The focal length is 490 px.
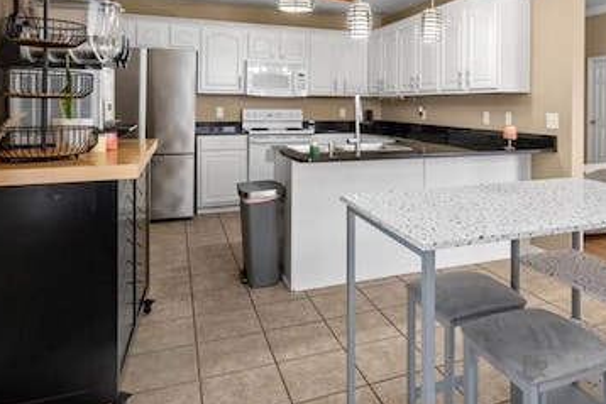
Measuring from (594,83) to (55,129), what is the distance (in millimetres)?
8031

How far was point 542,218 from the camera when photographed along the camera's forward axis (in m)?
1.31

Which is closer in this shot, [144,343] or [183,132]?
[144,343]

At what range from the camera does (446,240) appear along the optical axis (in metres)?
1.15

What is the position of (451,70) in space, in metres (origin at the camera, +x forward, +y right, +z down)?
(4.45, 1.43, -1.27)

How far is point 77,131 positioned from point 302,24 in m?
4.89

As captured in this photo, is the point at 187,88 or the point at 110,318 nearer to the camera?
the point at 110,318

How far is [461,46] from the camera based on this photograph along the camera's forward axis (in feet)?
14.0

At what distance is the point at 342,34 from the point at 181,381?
4982 mm

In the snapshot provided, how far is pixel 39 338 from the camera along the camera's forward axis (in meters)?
2.01

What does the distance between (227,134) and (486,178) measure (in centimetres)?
329

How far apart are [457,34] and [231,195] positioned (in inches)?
123

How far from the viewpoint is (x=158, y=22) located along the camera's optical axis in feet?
18.8

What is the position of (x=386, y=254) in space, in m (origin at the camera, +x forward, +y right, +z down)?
(3.58, 0.63, 0.37)

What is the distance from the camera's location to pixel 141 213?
3.01 m

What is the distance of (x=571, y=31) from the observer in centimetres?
340

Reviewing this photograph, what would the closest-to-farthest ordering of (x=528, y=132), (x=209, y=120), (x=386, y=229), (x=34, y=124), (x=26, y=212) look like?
1. (x=386, y=229)
2. (x=26, y=212)
3. (x=34, y=124)
4. (x=528, y=132)
5. (x=209, y=120)

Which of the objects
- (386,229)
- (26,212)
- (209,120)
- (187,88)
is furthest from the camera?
(209,120)

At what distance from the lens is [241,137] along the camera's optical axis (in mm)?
5875

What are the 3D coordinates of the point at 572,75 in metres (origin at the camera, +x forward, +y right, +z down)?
(3.44, 2.09, -0.98)

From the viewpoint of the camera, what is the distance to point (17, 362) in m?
2.01

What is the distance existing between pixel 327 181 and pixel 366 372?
1383mm
